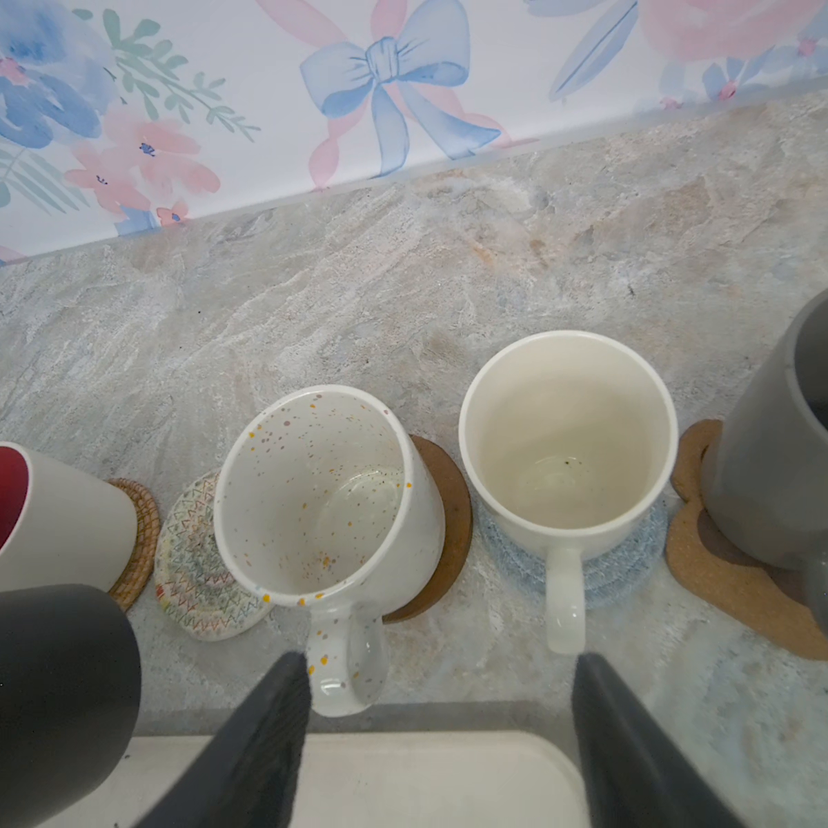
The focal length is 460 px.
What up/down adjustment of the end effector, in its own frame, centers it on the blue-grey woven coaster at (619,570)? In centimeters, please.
Shift 9 cm down.
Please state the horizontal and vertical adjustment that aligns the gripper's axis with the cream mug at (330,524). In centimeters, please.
It's 6 cm left and 9 cm down in the gripper's frame.
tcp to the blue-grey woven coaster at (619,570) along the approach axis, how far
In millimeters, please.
Roughly 123 mm.
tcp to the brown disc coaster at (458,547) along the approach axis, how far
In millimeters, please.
Roughly 144 mm.
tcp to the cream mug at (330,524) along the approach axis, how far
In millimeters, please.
Roughly 160 mm.
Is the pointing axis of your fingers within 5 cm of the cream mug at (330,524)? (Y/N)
N.
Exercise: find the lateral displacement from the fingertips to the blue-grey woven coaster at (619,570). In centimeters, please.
Approximately 10 cm right.
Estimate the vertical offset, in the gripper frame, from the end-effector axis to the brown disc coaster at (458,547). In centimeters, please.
You'd move 10 cm down.
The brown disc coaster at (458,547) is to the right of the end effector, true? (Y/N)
Y.
